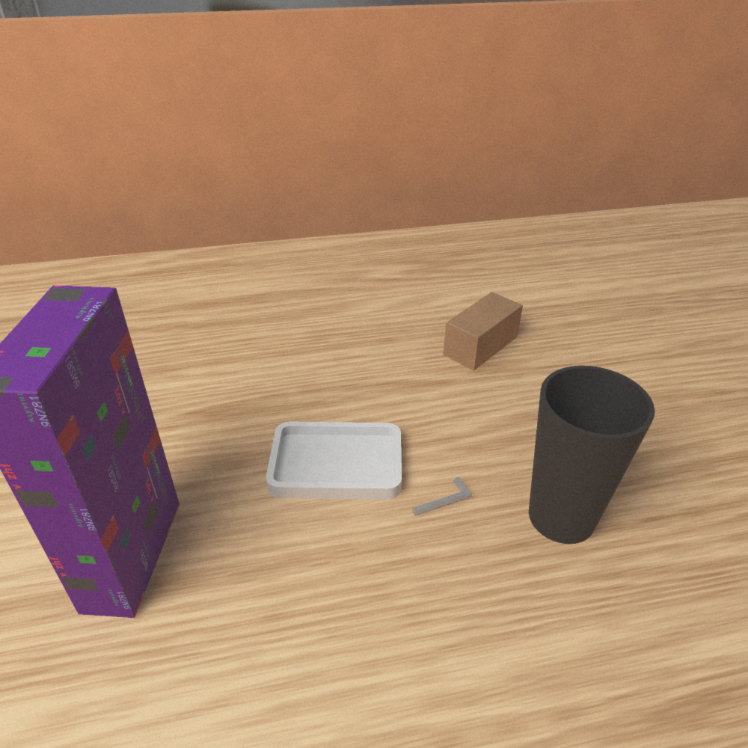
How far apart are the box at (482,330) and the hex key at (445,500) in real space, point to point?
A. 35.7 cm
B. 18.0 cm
B
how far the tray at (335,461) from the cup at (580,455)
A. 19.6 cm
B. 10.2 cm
A
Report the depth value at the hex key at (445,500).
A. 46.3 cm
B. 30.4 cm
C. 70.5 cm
A
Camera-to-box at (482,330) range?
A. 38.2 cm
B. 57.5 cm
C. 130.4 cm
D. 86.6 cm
B
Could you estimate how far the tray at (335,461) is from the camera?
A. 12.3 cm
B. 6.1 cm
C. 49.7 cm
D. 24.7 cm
C
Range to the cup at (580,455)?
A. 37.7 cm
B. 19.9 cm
A
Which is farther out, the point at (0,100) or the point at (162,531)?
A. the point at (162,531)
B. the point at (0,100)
B
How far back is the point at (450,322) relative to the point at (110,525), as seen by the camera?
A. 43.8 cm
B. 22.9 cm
B
